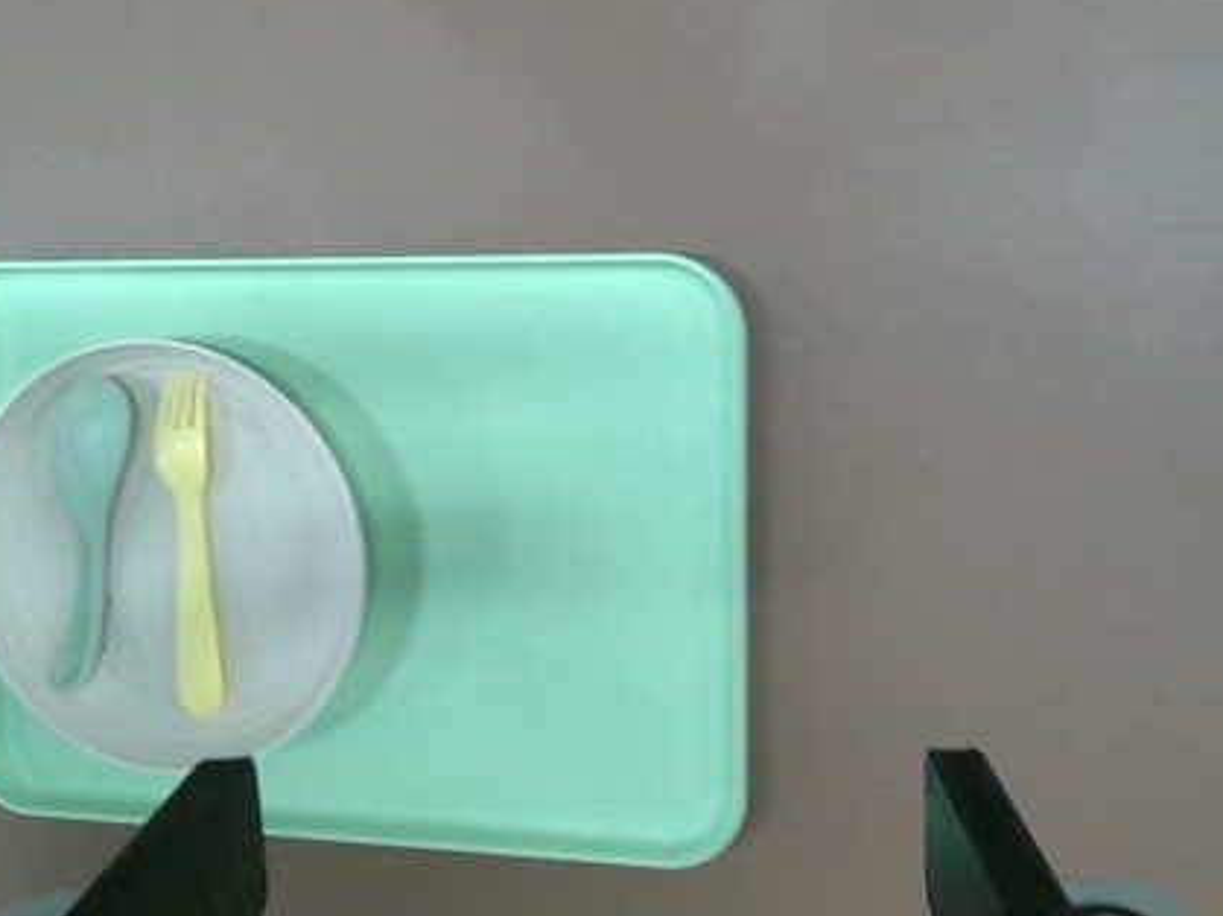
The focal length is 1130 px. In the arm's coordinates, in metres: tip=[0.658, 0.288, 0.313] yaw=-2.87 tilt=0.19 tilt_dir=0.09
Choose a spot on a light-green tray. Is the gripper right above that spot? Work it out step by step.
Light-green tray: at (529, 415)
Going straight down, the gripper lands at: (781, 439)
Gap right in the image: about -0.108 m
Gap up in the image: about 0.009 m
Image right, in the arm's axes = (cos(yaw), sin(yaw)) = (cos(-2.87), sin(-2.87)) = (-0.963, -0.268)
Image up, in the arm's axes = (-sin(yaw), cos(yaw)) = (0.268, -0.963)
Move = gap right * image right + gap up * image up = -0.108 * (-0.963, -0.268) + 0.009 * (0.268, -0.963) = (0.106, 0.020) m
New position = tip + move = (0.658, 0.288) + (0.106, 0.020) = (0.764, 0.308) m
Length of the move = sqrt(0.106^2 + 0.020^2) = 0.108 m
Lined up (within 0.02 m)? 0.108 >= 0.02, so no
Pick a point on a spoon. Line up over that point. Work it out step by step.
Spoon: at (94, 421)
Going straight down, the gripper lands at: (781, 439)
Gap right in the image: about -0.298 m
Gap up in the image: about 0.009 m
Image right, in the arm's axes = (cos(yaw), sin(yaw)) = (cos(-2.87), sin(-2.87)) = (-0.963, -0.268)
Image up, in the arm's axes = (-sin(yaw), cos(yaw)) = (0.268, -0.963)
Move = gap right * image right + gap up * image up = -0.298 * (-0.963, -0.268) + 0.009 * (0.268, -0.963) = (0.289, 0.071) m
New position = tip + move = (0.658, 0.288) + (0.289, 0.071) = (0.947, 0.359) m
Length of the move = sqrt(0.289^2 + 0.071^2) = 0.298 m
Lined up before moving (within 0.02 m)? 0.298 >= 0.02, so no
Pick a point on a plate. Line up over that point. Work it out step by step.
Plate: at (284, 509)
Going straight down, the gripper lands at: (781, 439)
Gap right in the image: about -0.222 m
Gap up in the image: about -0.034 m
Image right, in the arm's axes = (cos(yaw), sin(yaw)) = (cos(-2.87), sin(-2.87)) = (-0.963, -0.268)
Image up, in the arm's axes = (-sin(yaw), cos(yaw)) = (0.268, -0.963)
Move = gap right * image right + gap up * image up = -0.222 * (-0.963, -0.268) + (-0.034) * (0.268, -0.963) = (0.205, 0.092) m
New position = tip + move = (0.658, 0.288) + (0.205, 0.092) = (0.863, 0.380) m
Length of the move = sqrt(0.205^2 + 0.092^2) = 0.225 m
Lined up before moving (within 0.02 m)? 0.225 >= 0.02, so no
